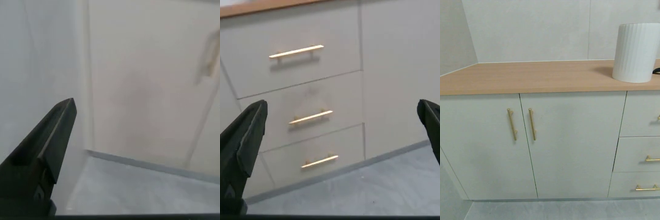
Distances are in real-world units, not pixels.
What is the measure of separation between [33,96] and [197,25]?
1.387 ft

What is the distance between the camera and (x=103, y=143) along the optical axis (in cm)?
81.0

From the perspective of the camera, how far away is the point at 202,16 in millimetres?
458

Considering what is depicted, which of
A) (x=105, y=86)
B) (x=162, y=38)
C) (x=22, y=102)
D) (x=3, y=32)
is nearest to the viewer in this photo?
(x=3, y=32)

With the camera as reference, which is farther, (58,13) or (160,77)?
(160,77)

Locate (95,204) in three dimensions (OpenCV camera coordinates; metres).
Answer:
(-0.056, 0.385, 0.807)

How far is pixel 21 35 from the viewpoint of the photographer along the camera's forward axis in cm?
37.4

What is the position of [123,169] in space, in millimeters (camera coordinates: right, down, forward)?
(63, 278, 919)

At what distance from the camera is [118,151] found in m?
0.817

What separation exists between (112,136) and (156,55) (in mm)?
366

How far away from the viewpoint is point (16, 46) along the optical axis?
1.216ft

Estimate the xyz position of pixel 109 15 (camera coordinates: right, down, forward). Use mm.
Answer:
(-1, -245, 517)

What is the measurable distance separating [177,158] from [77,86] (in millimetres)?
478

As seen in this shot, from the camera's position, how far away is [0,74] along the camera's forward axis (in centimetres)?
35.0

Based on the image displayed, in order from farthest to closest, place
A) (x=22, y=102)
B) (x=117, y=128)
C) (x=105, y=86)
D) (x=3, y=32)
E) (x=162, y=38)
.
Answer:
(x=117, y=128)
(x=105, y=86)
(x=162, y=38)
(x=22, y=102)
(x=3, y=32)

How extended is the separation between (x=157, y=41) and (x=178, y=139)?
0.371m

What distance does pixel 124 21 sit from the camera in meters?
0.514

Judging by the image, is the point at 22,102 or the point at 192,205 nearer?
the point at 22,102

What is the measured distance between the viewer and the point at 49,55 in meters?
0.466

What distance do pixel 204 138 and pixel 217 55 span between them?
317mm

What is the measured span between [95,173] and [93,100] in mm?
386

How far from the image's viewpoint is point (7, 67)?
0.361m
